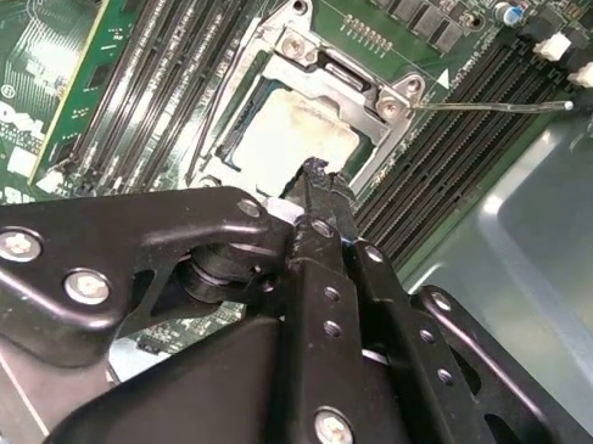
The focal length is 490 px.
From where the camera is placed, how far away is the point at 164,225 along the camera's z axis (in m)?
0.091

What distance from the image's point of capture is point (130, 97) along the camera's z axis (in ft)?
0.622

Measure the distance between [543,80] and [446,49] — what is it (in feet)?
0.147

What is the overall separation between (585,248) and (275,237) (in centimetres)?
12.4

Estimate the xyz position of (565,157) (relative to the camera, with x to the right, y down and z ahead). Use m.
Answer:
(0.112, -0.027, 0.204)

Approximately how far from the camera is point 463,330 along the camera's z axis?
0.111m

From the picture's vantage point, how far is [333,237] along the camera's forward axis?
0.406 feet

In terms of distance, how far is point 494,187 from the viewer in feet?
0.745

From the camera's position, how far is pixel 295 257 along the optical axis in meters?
0.106

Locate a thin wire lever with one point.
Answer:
[498, 106]

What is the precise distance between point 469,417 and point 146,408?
0.049 meters

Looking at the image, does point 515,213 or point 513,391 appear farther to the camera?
point 515,213

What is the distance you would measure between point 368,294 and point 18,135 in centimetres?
16.8

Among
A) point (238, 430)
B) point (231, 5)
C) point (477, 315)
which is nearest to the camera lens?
point (238, 430)

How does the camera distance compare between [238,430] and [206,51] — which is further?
[206,51]

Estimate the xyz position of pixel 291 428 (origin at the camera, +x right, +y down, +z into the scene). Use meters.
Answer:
(-0.001, 0.026, 0.060)

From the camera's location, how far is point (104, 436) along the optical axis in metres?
0.054

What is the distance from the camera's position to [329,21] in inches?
7.23
